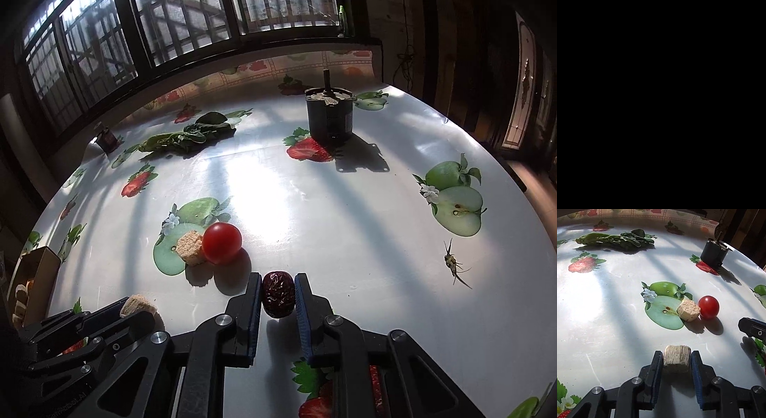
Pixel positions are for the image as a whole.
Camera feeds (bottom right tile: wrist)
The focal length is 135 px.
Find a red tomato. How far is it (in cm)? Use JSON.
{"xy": [708, 307], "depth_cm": 16.5}
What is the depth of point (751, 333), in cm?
14.7
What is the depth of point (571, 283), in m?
0.15
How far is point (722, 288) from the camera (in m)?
0.25
